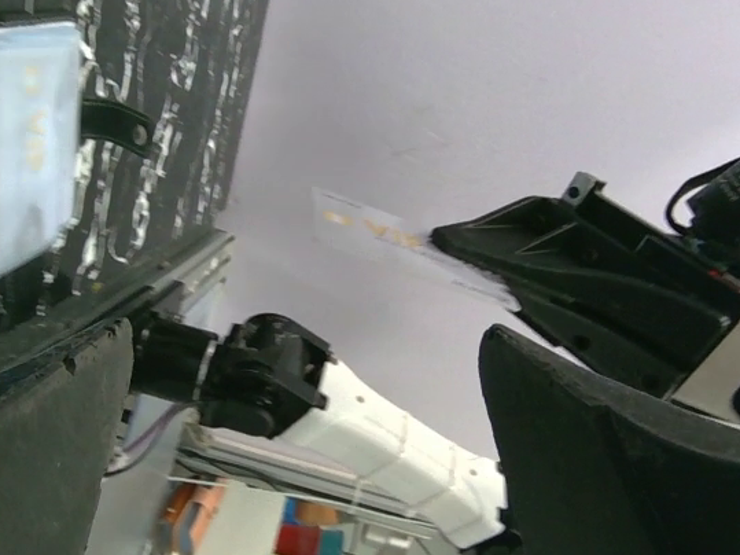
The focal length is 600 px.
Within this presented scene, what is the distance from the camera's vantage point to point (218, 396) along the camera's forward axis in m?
0.429

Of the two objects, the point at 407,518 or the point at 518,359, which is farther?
the point at 407,518

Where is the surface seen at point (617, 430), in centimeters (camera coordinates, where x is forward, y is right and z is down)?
(8.7, 3.5, 2.1)

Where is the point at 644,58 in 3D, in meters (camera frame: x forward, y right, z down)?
(0.667, 0.297, -0.239)

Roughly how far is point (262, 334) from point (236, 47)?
27.8 cm

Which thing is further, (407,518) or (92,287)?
(407,518)

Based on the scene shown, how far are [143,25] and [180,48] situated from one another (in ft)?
0.228

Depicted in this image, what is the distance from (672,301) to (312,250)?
519mm

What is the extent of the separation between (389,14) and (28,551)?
0.665m

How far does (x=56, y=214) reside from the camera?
0.267m

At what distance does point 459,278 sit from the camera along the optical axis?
25.2 cm

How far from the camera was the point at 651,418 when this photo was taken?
90 millimetres

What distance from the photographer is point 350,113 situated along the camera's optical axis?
2.259 ft

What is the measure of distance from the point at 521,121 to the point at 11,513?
67.6cm

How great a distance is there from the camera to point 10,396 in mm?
89

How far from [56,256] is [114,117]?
0.267ft

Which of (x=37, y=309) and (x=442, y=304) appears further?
(x=442, y=304)

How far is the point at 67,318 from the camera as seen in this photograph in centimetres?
33.6

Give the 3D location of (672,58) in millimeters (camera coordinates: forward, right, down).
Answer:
(667, 326, -238)

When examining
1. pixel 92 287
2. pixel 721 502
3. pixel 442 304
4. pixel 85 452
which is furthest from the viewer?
pixel 442 304

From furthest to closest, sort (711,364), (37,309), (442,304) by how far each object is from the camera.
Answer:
(442,304) > (37,309) > (711,364)

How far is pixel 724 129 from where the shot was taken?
0.682 meters

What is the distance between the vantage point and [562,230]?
281 mm
